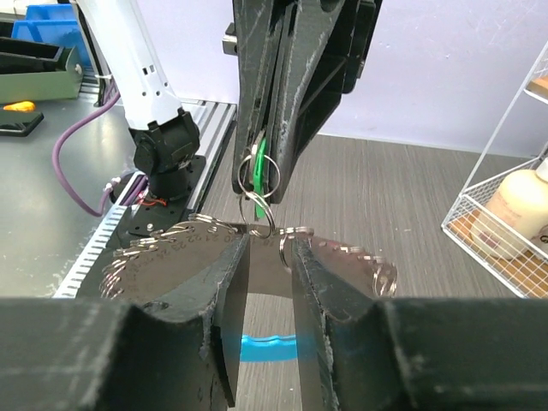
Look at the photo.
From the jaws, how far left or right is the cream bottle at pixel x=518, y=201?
314mm to the right, approximately.
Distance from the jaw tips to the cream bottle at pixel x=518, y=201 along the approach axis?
About 196mm, forward only.
